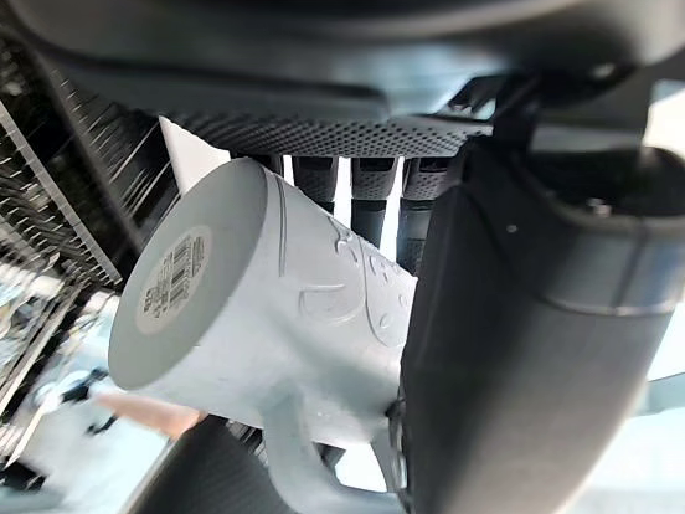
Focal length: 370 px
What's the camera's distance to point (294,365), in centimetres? 8.1
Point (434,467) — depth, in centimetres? 6.4
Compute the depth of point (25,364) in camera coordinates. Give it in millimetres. 583
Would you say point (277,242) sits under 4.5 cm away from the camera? nope
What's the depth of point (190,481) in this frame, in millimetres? 120
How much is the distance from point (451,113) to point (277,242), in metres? 0.042
